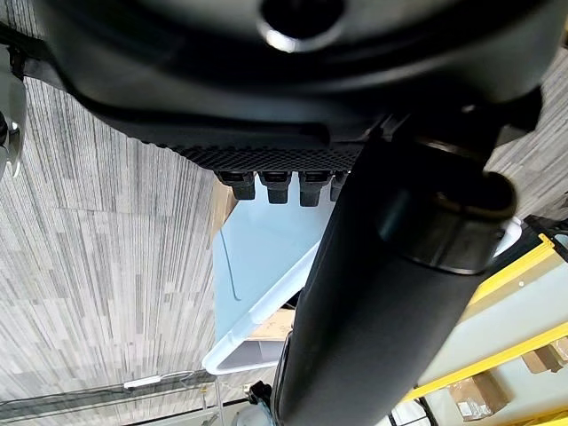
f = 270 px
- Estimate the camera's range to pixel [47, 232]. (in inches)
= 28.5
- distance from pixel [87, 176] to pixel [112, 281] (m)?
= 0.453
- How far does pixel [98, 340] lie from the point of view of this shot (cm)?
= 117.1
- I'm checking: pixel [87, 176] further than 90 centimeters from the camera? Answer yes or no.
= No
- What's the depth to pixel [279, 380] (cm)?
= 9.9
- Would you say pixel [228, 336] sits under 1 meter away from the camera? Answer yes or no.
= Yes
